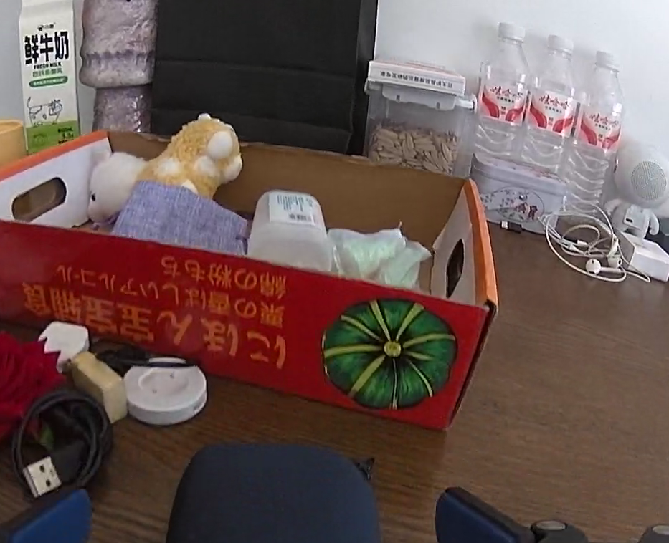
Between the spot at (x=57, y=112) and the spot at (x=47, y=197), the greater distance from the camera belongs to the spot at (x=57, y=112).
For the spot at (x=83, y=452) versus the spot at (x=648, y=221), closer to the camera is the spot at (x=83, y=452).
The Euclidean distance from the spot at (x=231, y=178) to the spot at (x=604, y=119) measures 0.450m.
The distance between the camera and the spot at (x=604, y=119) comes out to 0.572m.
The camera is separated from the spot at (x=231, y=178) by 0.423m.
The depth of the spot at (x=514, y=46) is 0.587m.
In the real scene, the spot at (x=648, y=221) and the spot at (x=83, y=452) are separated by 0.671m, point to point.
